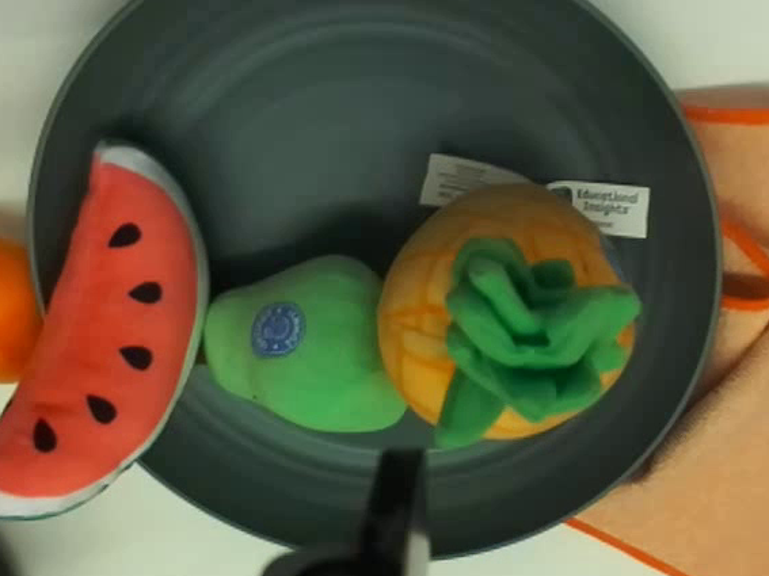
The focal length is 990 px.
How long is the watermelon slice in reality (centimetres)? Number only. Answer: 12.2
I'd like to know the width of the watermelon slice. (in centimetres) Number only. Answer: 5.0
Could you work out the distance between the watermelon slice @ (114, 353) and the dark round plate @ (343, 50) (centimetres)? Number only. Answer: 13.1
